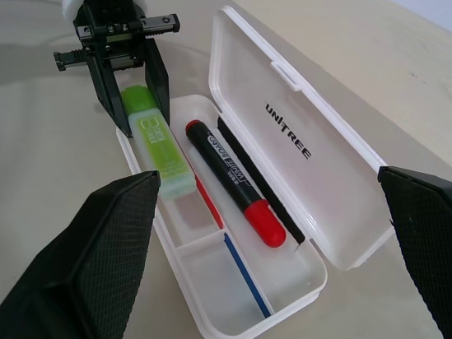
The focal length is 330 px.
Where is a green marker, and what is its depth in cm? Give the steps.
Location: (161, 154)
Edges: (139, 150), (172, 133)
Apparent span = √((172 - 139)² + (150 - 133)²) = 37 px
Actual span ≈ 2.8 cm
Distance from the camera = focal length × actual span / apparent span = 330 × 2.8 / 37 = 25.0 cm
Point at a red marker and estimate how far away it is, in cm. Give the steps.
Location: (258, 214)
Edges: (226, 190), (244, 177)
Apparent span = √((244 - 226)² + (190 - 177)²) = 22 px
Actual span ≈ 1.7 cm
Distance from the camera = focal length × actual span / apparent span = 330 × 1.7 / 22 = 25.5 cm
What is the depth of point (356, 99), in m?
0.40
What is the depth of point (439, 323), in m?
0.07
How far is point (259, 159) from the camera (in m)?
0.27
